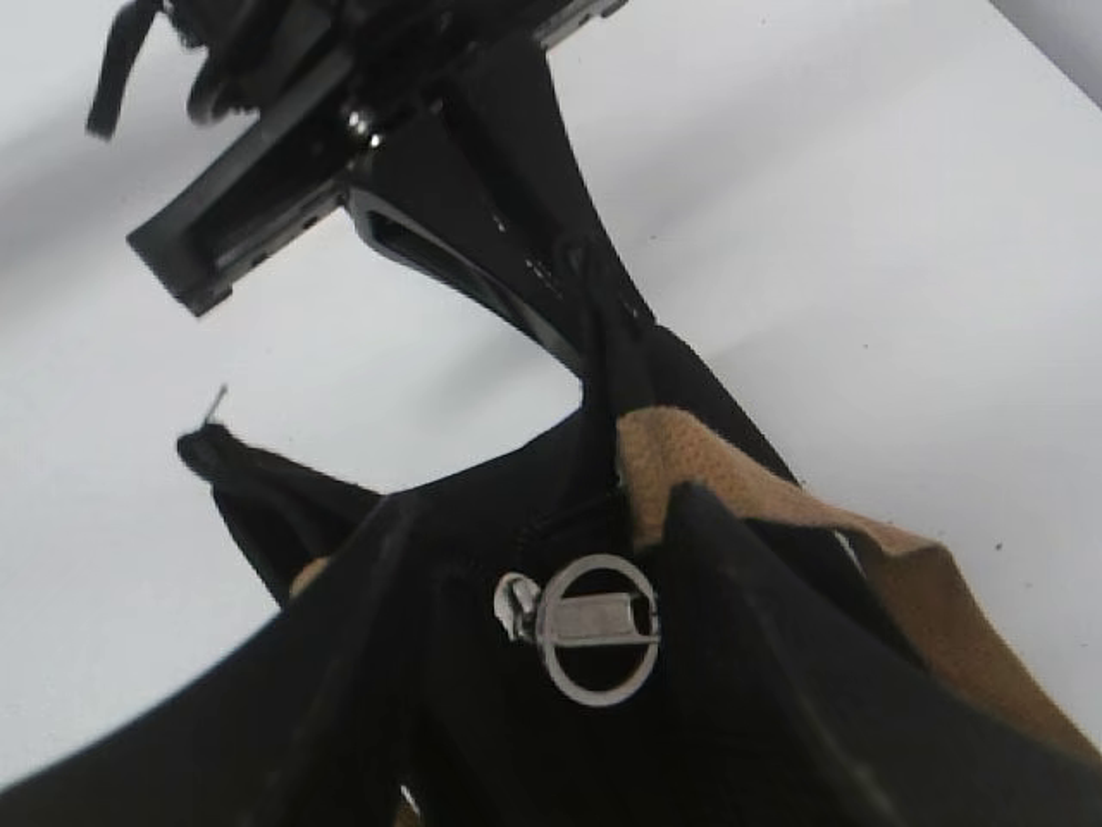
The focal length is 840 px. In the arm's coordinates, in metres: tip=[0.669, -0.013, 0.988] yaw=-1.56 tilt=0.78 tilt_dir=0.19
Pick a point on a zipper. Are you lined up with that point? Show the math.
Zipper: pixel (586, 622)
Where the gripper would land if lowered straight down: (569, 578)
Offset right in the image: about 0.003 m
Offset up in the image: about -0.007 m
Image right, in the arm's axes = (cos(yaw), sin(yaw)) = (cos(-1.56), sin(-1.56)) = (0.011, -1.000)
Image up, in the arm's axes = (-sin(yaw), cos(yaw)) = (1.000, 0.011)
Move = offset right * image right + offset up * image up = 0.003 * (0.011, -1.000) + (-0.007) * (1.000, 0.011) = (-0.007, -0.003) m
New position = tip + move = (0.669, -0.013) + (-0.007, -0.003) = (0.662, -0.016) m
Distance to move = sqrt((-0.007)^2 + (-0.003)^2) = 0.008 m
Lined up (within 0.02 m)? 0.008 < 0.02, so yes
